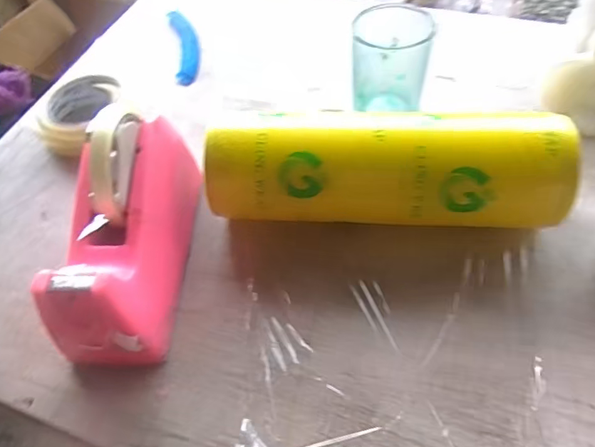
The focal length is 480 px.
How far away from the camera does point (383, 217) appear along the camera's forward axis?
0.360 m

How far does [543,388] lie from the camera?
1.067 feet

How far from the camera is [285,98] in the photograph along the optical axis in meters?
0.526

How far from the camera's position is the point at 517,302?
13.99 inches

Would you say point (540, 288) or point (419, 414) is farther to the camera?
point (540, 288)

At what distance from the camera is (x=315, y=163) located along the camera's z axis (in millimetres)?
349

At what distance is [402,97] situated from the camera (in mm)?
473

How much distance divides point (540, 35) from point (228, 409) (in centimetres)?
46.2

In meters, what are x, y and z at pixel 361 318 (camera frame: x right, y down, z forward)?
(0.047, 0.071, 0.358)

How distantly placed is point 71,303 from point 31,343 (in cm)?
10.4

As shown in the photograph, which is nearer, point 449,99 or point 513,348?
point 513,348

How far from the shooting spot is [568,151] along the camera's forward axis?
1.091ft

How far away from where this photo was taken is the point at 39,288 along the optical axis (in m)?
0.288

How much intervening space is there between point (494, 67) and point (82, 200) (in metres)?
0.425

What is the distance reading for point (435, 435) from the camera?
0.312 metres

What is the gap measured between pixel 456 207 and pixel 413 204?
31 mm

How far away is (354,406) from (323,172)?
0.164m

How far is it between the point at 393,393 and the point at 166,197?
217 millimetres

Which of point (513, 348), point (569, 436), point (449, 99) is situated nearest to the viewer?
point (569, 436)

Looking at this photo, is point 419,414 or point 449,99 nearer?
point 419,414

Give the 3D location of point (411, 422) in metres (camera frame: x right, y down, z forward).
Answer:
(0.075, 0.130, 0.317)

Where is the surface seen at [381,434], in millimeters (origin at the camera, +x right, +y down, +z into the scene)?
(55, 137, 316)

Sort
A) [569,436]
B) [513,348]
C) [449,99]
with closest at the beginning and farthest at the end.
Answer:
[569,436] < [513,348] < [449,99]
